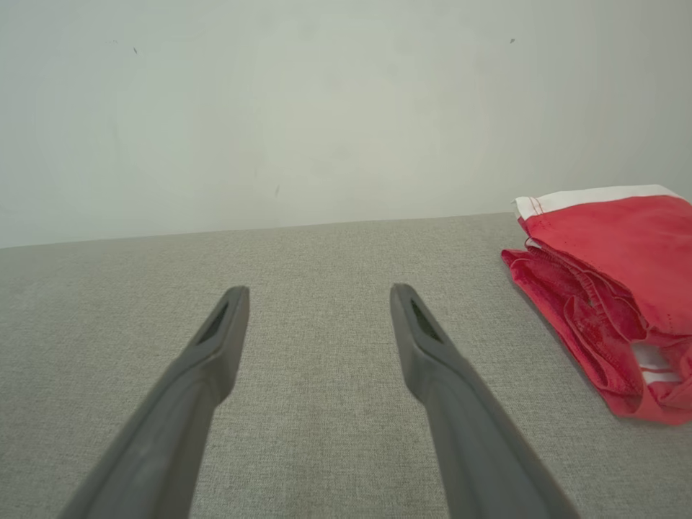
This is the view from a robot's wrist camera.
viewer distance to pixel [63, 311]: 0.317m
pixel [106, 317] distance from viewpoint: 0.304m
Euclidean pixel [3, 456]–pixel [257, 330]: 0.178m
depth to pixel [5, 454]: 0.197m
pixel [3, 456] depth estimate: 0.196m
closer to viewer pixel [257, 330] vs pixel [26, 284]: pixel [257, 330]
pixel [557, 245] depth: 0.255m
